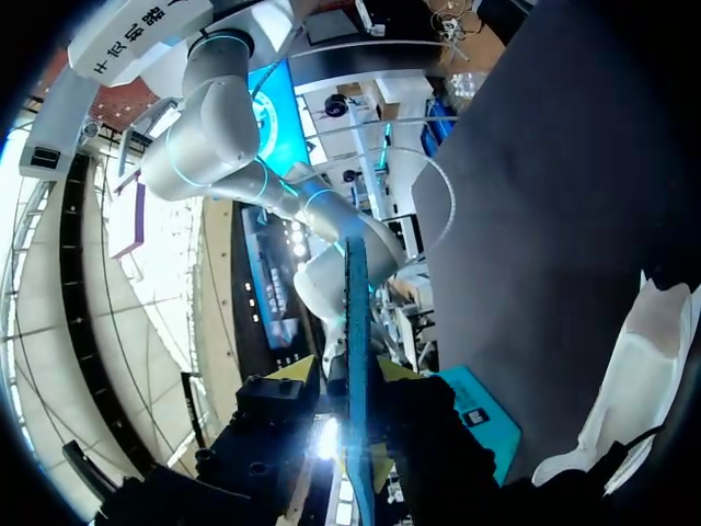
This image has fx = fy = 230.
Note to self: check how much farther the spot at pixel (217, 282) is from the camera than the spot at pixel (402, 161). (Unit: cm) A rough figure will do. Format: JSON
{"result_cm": 159}
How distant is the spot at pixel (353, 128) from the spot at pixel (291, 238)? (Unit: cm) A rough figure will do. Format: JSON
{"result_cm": 479}
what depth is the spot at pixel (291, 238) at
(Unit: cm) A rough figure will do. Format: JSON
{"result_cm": 578}
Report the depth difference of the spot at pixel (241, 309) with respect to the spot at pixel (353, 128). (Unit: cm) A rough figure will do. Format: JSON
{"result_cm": 437}
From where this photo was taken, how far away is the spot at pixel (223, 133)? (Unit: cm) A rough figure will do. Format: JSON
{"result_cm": 21}
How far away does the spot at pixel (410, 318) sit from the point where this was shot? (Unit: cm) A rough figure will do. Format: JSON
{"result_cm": 203}
